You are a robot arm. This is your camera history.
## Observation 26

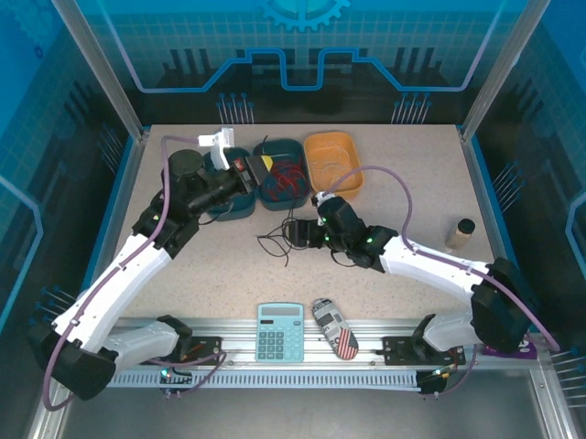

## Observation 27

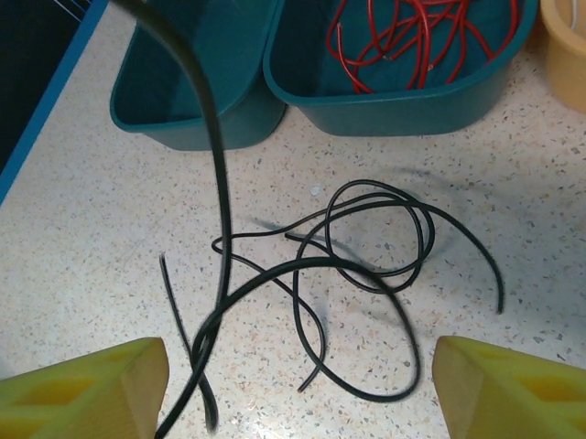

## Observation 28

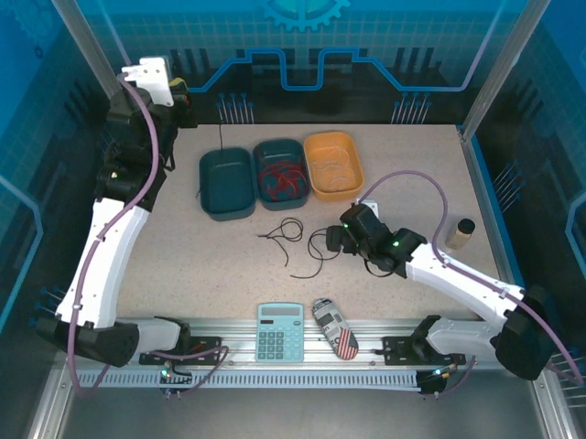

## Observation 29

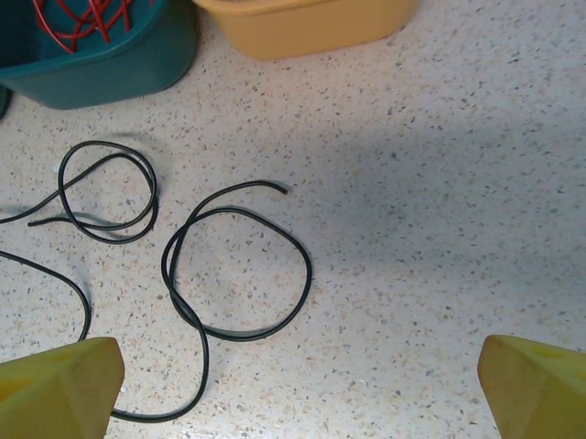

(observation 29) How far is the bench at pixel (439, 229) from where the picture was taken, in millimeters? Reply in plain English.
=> Looks like 219 mm.
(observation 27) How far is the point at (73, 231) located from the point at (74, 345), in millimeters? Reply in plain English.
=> Somewhere around 127 mm.
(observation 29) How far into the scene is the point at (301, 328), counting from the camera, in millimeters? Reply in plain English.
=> Approximately 220 mm.
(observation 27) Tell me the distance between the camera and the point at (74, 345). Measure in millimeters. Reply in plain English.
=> 340 mm, roughly.
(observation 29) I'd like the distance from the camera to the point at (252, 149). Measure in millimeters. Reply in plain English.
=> Maybe 251 mm.
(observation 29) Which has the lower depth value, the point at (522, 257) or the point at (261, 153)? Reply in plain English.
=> The point at (522, 257), it seems.
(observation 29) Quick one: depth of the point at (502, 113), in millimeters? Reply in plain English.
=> The depth is 227 mm.
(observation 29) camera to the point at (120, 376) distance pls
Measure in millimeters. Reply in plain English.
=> Roughly 94 mm.
